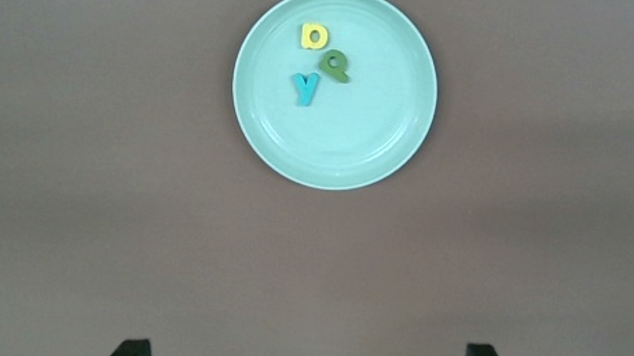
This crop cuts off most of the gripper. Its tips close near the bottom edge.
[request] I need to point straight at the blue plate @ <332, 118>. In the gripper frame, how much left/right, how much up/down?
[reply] left: 0.2 centimeters / up: 5.9 centimeters
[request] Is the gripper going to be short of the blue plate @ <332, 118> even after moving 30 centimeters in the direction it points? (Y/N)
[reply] Y
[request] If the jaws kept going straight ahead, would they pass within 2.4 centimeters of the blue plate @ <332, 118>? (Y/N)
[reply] N
